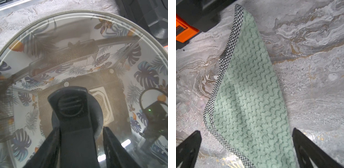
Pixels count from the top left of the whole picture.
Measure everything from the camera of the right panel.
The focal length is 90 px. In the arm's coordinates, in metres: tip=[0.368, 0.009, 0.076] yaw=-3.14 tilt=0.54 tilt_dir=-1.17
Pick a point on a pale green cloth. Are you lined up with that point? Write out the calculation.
Pale green cloth: at (248, 87)
Spot straight below the gripper: (256, 118)
Gap right in the image ~ -0.012 m
Gap up in the image ~ 0.045 m
Image right, in the arm's axes = (cos(yaw), sin(yaw)) = (cos(-3.14), sin(-3.14)) = (-1.000, -0.002)
Image up, in the arm's axes = (-sin(yaw), cos(yaw)) = (0.002, -1.000)
Move = gap right * image right + gap up * image up = -0.012 * (-1.000, -0.002) + 0.045 * (0.002, -1.000) = (0.012, -0.045) m
Target = tip + move = (0.368, 0.009) + (0.012, -0.045) = (0.380, -0.036) m
Length of the move = sqrt(0.012**2 + (-0.045)**2) = 0.047 m
Lined up (within 0.02 m)? 0.047 >= 0.02, so no
